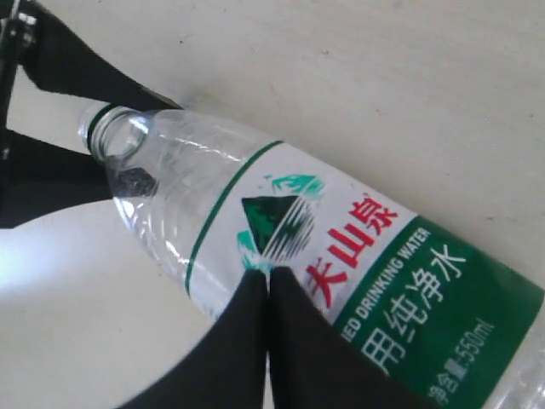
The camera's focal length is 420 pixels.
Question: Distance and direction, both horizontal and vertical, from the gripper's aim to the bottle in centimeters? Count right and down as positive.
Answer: +3.9, -1.1

